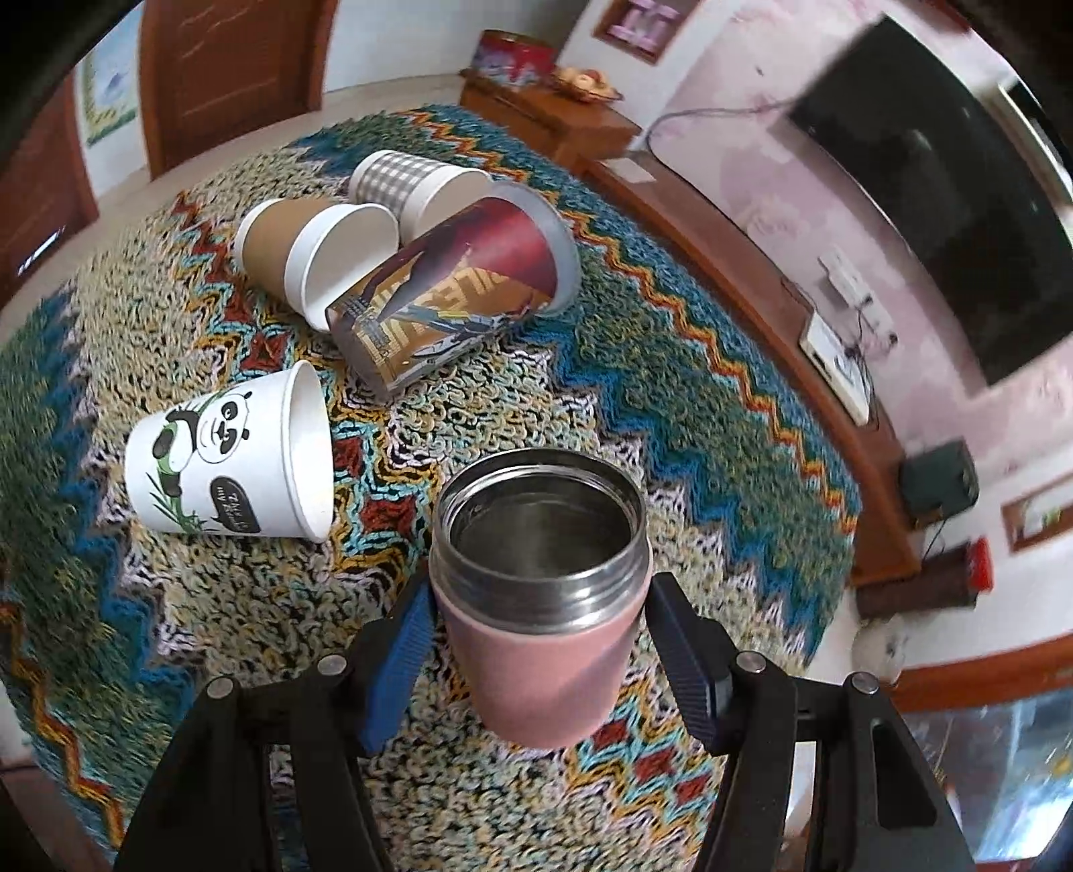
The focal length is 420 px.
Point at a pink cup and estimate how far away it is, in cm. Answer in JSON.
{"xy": [564, 649], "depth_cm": 9.0}
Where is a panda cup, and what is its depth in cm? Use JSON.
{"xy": [240, 458], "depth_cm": 11.1}
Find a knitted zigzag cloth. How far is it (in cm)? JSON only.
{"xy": [538, 386], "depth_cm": 24.0}
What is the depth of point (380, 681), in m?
0.070
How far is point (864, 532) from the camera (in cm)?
106.5
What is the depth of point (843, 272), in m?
0.965
